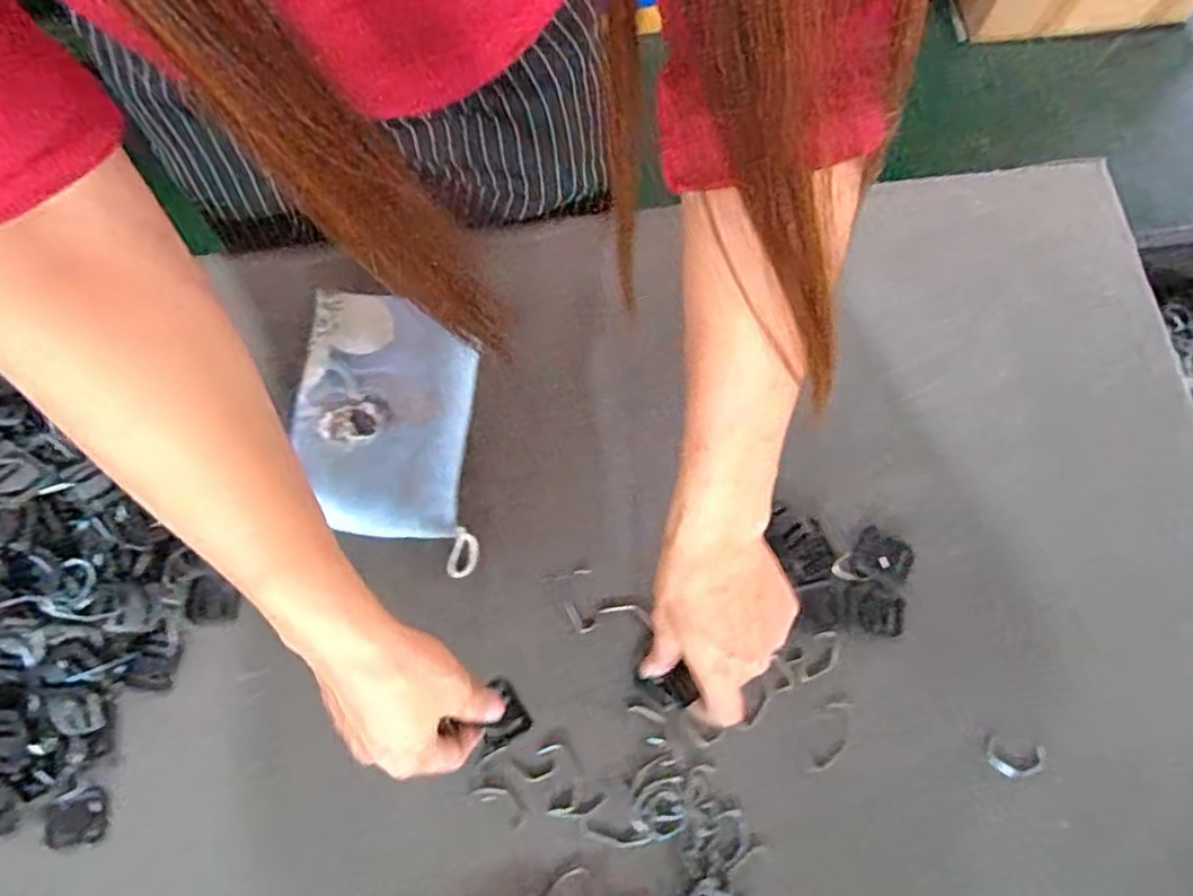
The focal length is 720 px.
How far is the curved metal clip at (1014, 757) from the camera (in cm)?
43.3
